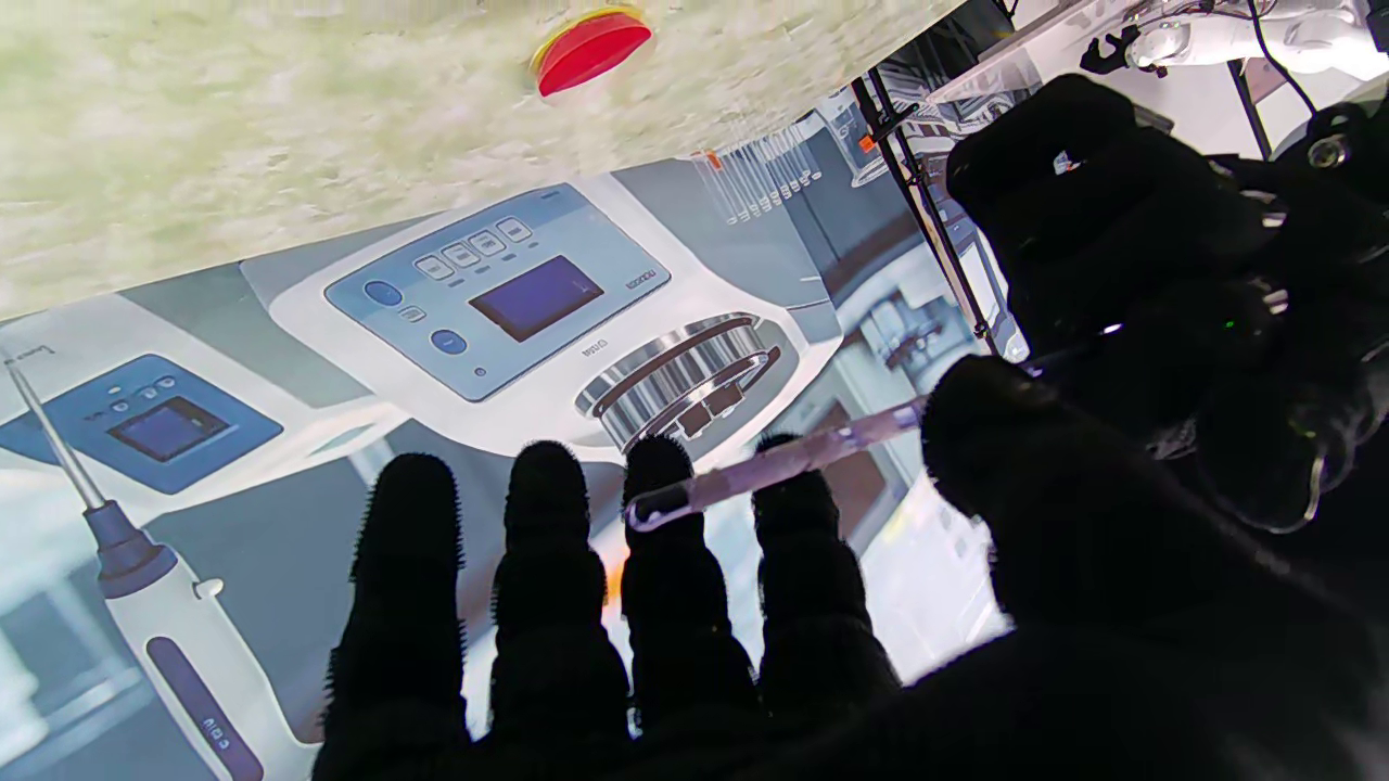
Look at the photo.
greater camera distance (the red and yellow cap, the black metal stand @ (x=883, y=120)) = the black metal stand
